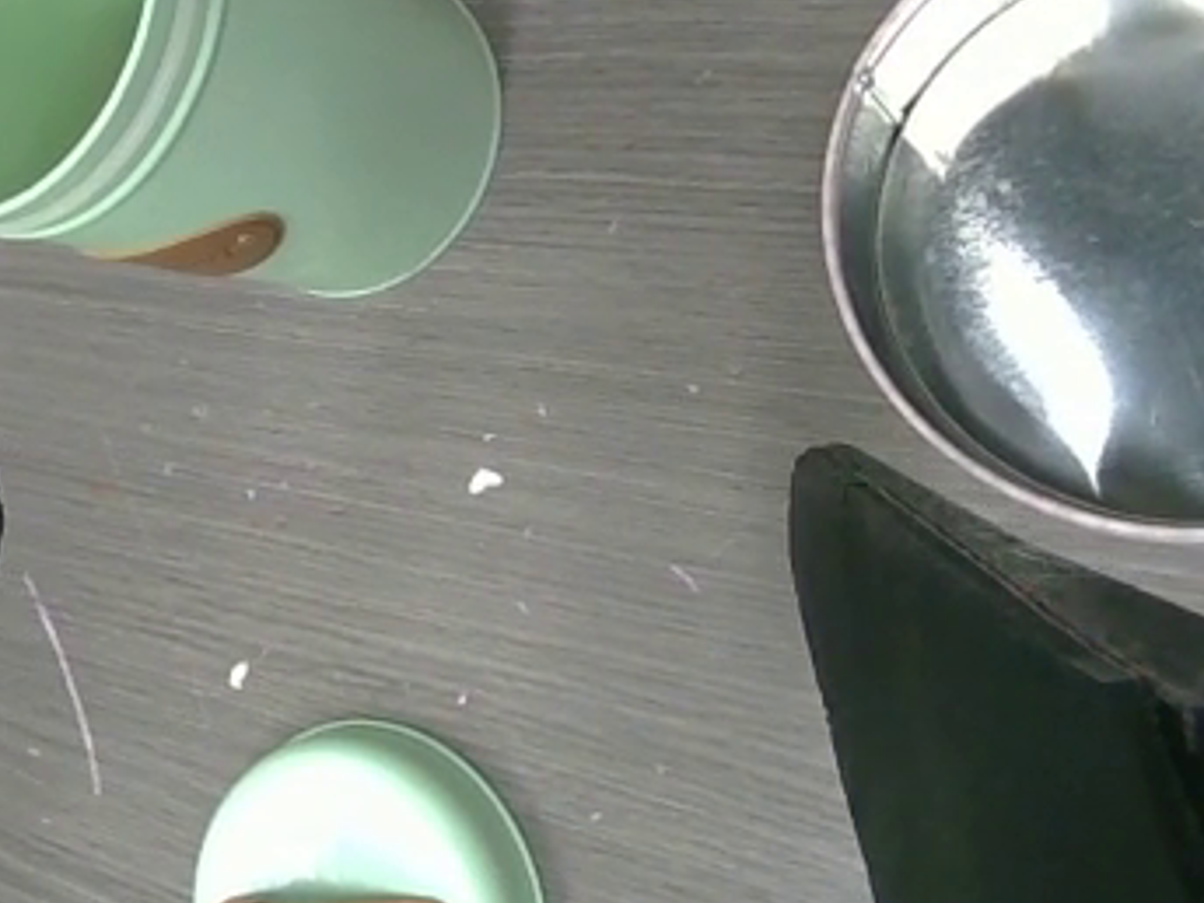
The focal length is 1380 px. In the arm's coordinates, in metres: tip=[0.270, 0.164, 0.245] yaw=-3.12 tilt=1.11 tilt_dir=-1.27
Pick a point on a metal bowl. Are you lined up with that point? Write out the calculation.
Metal bowl: at (1184, 211)
Spot straight below the gripper: (851, 506)
Offset right in the image ≈ 0.080 m
Offset up in the image ≈ 0.065 m
Image right, in the arm's axes = (cos(yaw), sin(yaw)) = (cos(-3.12), sin(-3.12)) = (-1.000, -0.022)
Image up, in the arm's axes = (-sin(yaw), cos(yaw)) = (0.022, -1.000)
Move = offset right * image right + offset up * image up = 0.080 * (-1.000, -0.022) + 0.065 * (0.022, -1.000) = (-0.079, -0.067) m
Target = tip + move = (0.270, 0.164) + (-0.079, -0.067) = (0.191, 0.097) m
Length of the move = sqrt((-0.079)^2 + (-0.067)^2) = 0.104 m
Lined up (within 0.02 m)? 0.104 >= 0.02, so no
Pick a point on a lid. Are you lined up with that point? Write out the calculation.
Lid: at (369, 883)
Spot straight below the gripper: (851, 506)
Offset right in the image ≈ -0.131 m
Offset up in the image ≈ -0.101 m
Image right, in the arm's axes = (cos(yaw), sin(yaw)) = (cos(-3.12), sin(-3.12)) = (-1.000, -0.022)
Image up, in the arm's axes = (-sin(yaw), cos(yaw)) = (0.022, -1.000)
Move = offset right * image right + offset up * image up = -0.131 * (-1.000, -0.022) + (-0.101) * (0.022, -1.000) = (0.129, 0.104) m
Target = tip + move = (0.270, 0.164) + (0.129, 0.104) = (0.399, 0.268) m
Length of the move = sqrt(0.129^2 + 0.104^2) = 0.166 m
Lined up (within 0.02 m)? 0.166 >= 0.02, so no
